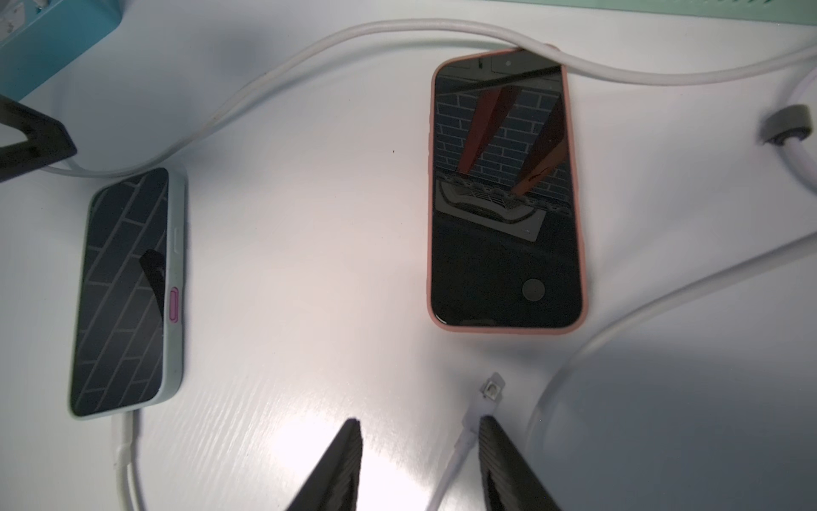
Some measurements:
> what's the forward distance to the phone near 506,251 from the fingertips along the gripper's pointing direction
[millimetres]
Roughly 71mm ahead of the tips.
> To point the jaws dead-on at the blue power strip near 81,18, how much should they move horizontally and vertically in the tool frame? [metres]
It's 0.306m to the left and 0.159m up.
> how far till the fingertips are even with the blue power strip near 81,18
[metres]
0.264m along the approach axis.
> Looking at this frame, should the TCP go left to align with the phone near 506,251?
No.
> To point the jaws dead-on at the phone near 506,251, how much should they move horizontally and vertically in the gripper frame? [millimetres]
It's 46mm to the right and 29mm up.
